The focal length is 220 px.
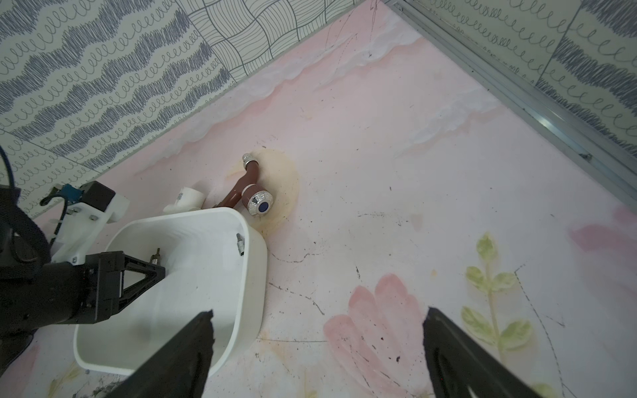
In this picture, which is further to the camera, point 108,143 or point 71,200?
point 108,143

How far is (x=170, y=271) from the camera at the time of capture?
0.344 metres

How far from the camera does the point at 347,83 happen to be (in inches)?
14.81

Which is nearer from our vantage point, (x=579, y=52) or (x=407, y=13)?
(x=579, y=52)

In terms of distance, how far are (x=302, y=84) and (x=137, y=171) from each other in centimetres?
39.6

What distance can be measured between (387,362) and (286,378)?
4.27 inches

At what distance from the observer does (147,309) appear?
0.331 meters

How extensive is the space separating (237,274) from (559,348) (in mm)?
330

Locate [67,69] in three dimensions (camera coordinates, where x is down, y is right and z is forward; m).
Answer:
(-0.204, -0.436, 0.390)

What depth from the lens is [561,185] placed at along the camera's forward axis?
224 millimetres

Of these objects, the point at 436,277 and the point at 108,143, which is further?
the point at 108,143

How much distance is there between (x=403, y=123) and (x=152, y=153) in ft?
1.680

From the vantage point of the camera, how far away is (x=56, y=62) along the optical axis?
378 mm

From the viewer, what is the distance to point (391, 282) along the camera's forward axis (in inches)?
9.51

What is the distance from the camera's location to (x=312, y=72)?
41.7cm

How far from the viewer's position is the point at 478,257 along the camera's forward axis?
224 millimetres

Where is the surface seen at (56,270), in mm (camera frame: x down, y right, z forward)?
(71, -260, 223)

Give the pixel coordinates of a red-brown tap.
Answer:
[252,186]
